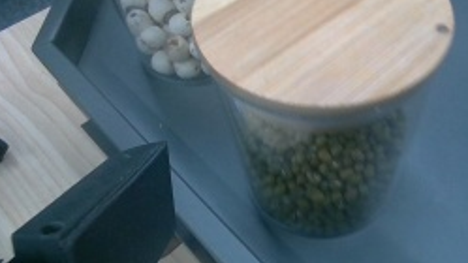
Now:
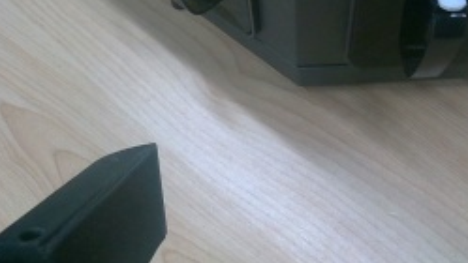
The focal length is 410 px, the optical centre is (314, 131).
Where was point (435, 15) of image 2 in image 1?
out of view
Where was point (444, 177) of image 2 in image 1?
out of view
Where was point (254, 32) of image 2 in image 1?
out of view
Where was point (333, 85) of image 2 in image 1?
out of view
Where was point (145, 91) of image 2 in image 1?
out of view
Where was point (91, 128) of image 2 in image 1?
out of view
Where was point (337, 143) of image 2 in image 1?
out of view
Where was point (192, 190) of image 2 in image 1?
out of view
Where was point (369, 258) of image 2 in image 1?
out of view
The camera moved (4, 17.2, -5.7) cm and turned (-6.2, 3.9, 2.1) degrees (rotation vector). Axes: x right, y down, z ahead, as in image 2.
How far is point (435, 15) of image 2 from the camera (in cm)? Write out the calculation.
In image 1: out of view, so can't triangulate
Depth: about 17.8 cm
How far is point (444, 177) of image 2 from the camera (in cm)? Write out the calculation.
In image 1: out of view, so can't triangulate
Depth: about 24.7 cm
